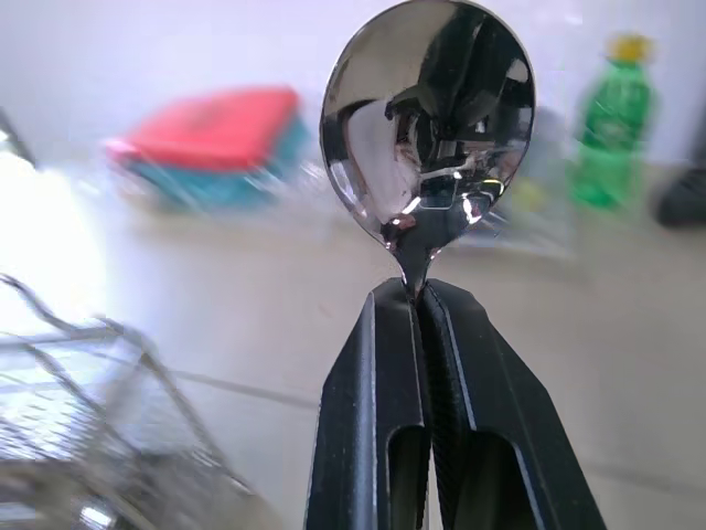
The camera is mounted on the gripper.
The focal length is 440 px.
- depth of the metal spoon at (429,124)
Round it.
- 10 cm
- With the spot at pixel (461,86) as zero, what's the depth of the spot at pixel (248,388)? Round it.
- 23 cm
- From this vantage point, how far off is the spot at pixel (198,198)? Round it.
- 55 cm
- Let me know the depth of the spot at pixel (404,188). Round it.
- 11 cm
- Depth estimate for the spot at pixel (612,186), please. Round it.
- 45 cm
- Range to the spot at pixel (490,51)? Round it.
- 10 cm
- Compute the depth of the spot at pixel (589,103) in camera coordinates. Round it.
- 43 cm
